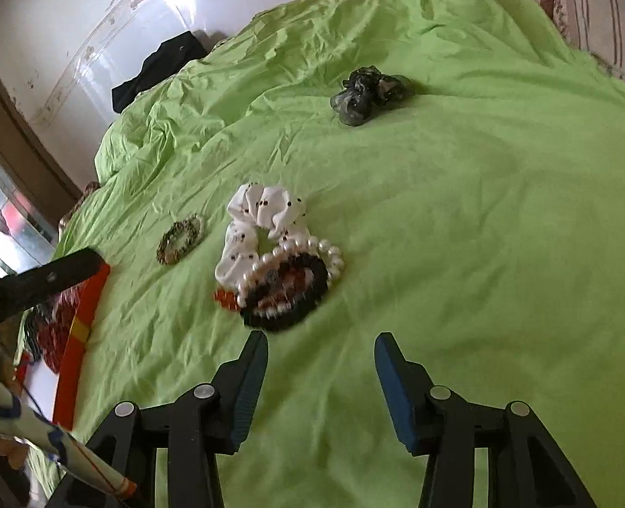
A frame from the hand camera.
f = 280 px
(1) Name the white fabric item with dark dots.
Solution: A scrunchie
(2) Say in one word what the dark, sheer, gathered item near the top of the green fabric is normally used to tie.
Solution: Hair
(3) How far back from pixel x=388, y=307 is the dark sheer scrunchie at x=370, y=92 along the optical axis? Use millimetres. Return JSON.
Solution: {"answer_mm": 131}
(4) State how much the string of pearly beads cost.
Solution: The photo doesn't show what the pearly beads cost.
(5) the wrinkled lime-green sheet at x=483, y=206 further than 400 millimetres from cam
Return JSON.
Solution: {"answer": false}
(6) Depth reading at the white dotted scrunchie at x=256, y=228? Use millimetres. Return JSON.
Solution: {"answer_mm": 224}
